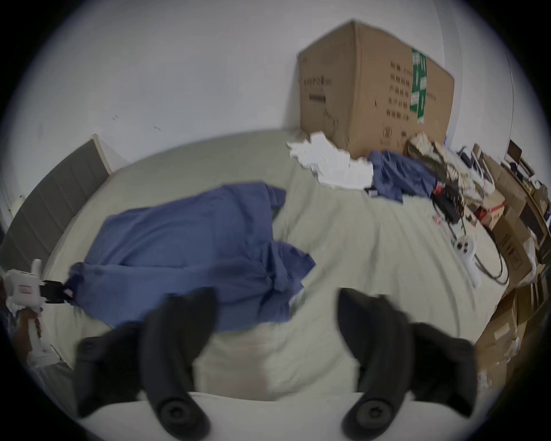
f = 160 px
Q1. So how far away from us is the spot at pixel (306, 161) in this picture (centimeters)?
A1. 48.5 cm.

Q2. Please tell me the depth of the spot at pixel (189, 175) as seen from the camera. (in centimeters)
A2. 50.5 cm.

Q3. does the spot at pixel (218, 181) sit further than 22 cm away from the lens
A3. Yes.

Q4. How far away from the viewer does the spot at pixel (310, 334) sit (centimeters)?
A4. 17.6 cm.

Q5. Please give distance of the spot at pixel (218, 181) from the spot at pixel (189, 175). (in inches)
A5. 5.7 in.

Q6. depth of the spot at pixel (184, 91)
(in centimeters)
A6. 65.6 cm.

